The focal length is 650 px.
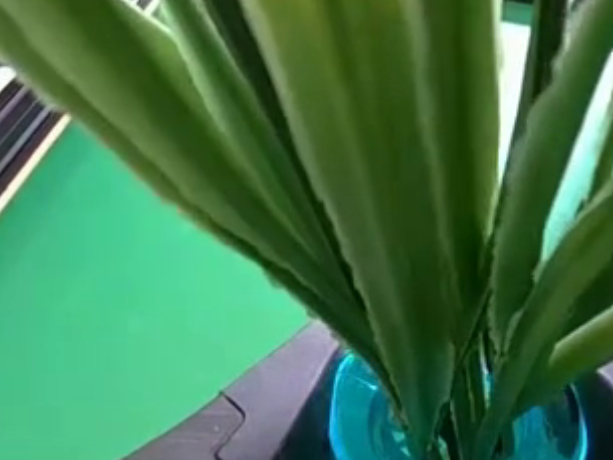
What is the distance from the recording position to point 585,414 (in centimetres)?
8.0

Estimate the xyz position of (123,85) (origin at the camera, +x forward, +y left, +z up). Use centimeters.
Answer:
(6.1, 1.6, 1.3)

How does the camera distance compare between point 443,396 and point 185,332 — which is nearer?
point 443,396

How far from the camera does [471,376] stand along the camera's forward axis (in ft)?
0.264

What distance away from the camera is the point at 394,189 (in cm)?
6.7

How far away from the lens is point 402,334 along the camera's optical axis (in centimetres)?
7.5

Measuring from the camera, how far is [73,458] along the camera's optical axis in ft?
0.670

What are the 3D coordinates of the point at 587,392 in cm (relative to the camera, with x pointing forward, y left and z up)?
(7.9, -3.6, -2.1)

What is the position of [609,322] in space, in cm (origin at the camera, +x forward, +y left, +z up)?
(6.5, -3.2, -1.0)

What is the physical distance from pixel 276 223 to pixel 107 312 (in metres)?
0.182

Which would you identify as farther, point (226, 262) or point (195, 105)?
point (226, 262)

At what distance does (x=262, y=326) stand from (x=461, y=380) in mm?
158

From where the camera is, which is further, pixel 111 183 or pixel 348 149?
pixel 111 183

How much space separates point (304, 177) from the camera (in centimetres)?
7.1

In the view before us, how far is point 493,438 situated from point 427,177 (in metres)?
0.037

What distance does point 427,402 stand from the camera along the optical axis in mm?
81

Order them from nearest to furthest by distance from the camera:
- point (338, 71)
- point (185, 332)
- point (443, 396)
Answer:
point (338, 71) → point (443, 396) → point (185, 332)

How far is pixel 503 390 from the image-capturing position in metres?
0.077

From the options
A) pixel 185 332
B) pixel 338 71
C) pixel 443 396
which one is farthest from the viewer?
pixel 185 332

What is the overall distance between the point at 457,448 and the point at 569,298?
2.8 cm

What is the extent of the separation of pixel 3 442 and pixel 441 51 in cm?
19.7

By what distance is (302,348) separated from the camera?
88 mm
